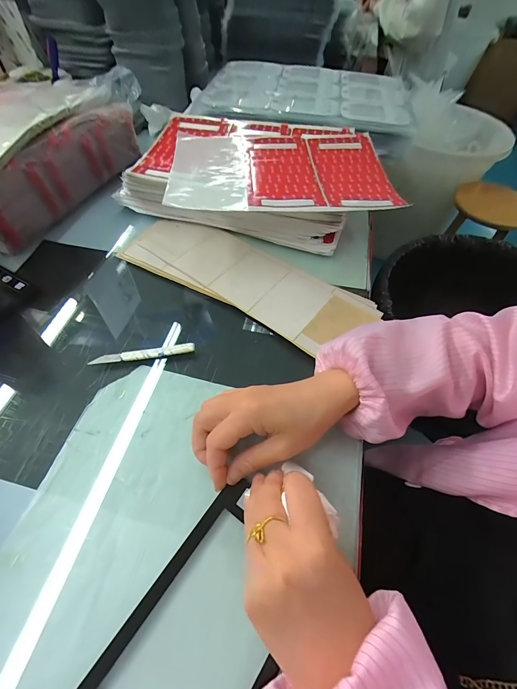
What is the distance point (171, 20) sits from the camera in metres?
0.626

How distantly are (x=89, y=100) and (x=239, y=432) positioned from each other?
0.558 m

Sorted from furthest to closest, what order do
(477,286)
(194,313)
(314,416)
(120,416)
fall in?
(477,286) → (194,313) → (120,416) → (314,416)

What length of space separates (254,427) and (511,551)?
0.350 meters

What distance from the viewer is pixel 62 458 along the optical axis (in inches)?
11.28

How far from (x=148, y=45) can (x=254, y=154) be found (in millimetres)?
405

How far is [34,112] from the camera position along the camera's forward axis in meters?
0.428

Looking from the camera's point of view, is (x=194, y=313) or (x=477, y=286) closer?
(x=194, y=313)

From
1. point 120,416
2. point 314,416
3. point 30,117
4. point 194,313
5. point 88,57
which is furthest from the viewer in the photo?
point 88,57

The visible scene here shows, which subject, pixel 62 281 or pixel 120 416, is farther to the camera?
pixel 62 281

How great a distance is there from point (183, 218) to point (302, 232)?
17.8 centimetres

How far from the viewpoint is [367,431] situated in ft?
0.896

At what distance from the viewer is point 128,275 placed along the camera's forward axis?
422mm

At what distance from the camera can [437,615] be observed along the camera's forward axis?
1.156ft

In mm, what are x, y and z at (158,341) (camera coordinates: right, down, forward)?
(-115, -4, 360)

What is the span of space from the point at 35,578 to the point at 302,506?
208mm

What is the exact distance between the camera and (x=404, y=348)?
30.6 centimetres

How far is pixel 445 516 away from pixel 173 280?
0.458 m

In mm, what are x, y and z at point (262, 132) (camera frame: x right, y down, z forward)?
(6, -345, 511)

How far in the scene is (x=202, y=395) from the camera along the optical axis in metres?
0.329

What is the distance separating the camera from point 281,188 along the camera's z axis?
0.419 meters

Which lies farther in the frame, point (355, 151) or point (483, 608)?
point (355, 151)

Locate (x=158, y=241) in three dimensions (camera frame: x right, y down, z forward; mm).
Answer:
(-146, -150, 455)
